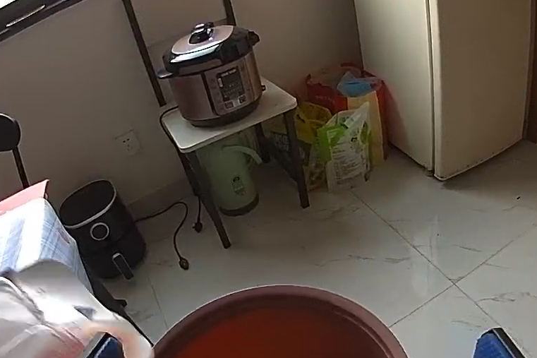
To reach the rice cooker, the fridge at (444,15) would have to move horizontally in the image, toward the left.
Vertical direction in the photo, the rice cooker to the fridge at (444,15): up.
